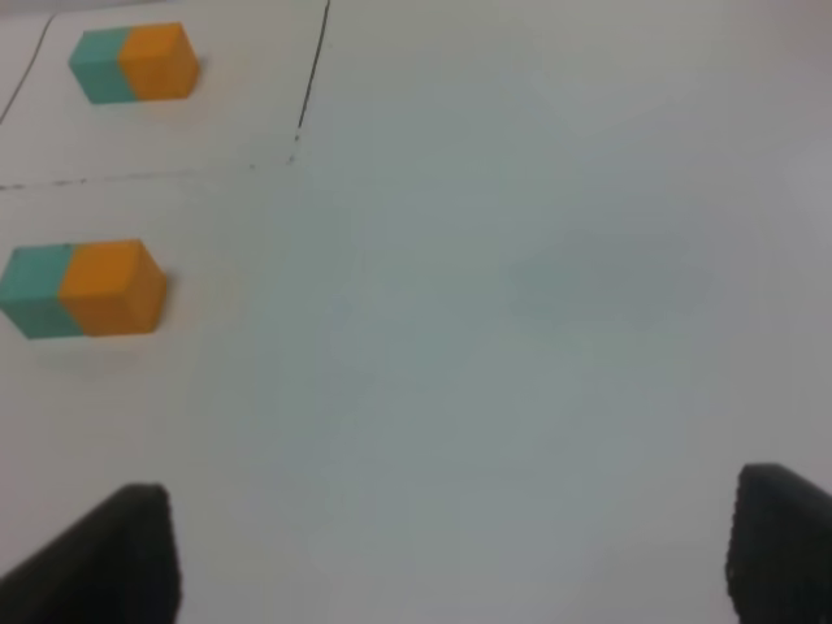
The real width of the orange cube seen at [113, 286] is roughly 2.3 inches.
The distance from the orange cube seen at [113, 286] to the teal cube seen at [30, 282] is 2.1 inches.
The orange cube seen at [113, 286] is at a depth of 17.2 inches.
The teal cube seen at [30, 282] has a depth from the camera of 17.7 inches.
